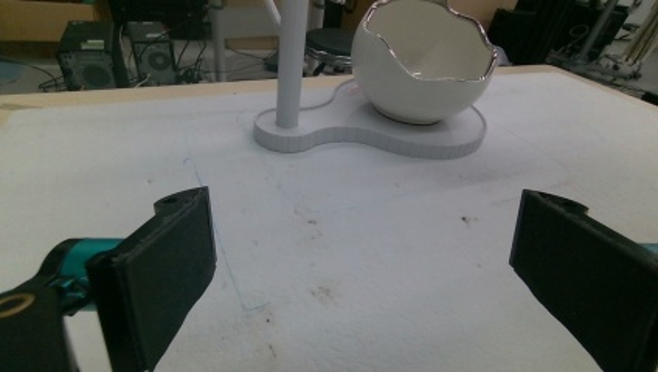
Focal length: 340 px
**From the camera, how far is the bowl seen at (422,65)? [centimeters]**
38.0 centimeters

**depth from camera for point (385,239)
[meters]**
0.227 meters

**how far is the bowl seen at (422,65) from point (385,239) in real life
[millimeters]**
241 millimeters

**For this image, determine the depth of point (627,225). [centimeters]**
27.6 centimeters

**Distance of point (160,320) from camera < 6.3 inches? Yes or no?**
yes

